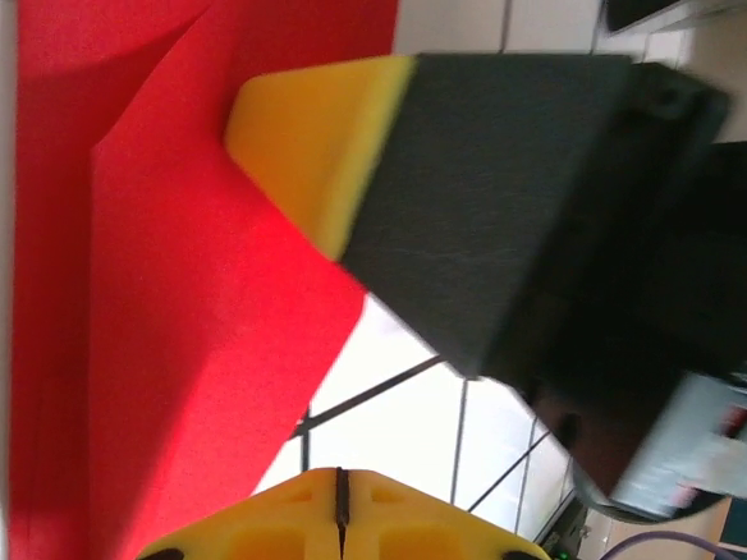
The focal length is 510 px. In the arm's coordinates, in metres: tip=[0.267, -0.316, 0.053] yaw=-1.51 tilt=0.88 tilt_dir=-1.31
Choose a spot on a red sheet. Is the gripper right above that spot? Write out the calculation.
Red sheet: at (182, 325)
Spot straight below the gripper: (205, 419)
Offset right in the picture ~ -0.004 m
Offset up in the picture ~ 0.025 m
Picture right, in the arm's axes = (cos(yaw), sin(yaw)) = (cos(-1.51), sin(-1.51)) = (0.061, -0.998)
Picture up, in the arm's axes = (-sin(yaw), cos(yaw)) = (0.998, 0.061)
Move = offset right * picture right + offset up * picture up = -0.004 * (0.061, -0.998) + 0.025 * (0.998, 0.061) = (0.025, 0.006) m
New position = tip + move = (0.267, -0.316) + (0.025, 0.006) = (0.292, -0.310) m
Distance to move = sqrt(0.025**2 + 0.006**2) = 0.026 m
Lined up (within 0.02 m)? 0.026 >= 0.02, so no
